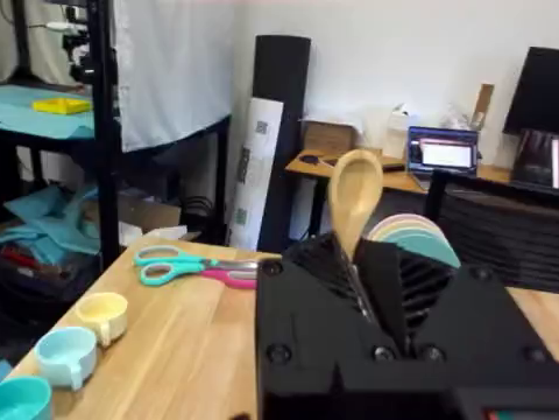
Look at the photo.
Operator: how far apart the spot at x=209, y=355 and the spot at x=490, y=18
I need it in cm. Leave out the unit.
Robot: 206.0
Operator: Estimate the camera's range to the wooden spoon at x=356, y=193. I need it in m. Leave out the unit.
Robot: 0.197
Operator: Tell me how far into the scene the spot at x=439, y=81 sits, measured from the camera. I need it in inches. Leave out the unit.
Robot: 82.0
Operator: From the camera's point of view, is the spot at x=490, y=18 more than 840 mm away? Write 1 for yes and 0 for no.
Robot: 1
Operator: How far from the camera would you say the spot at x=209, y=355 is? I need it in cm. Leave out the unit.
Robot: 47.3
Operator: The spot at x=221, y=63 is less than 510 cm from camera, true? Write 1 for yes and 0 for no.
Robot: 1
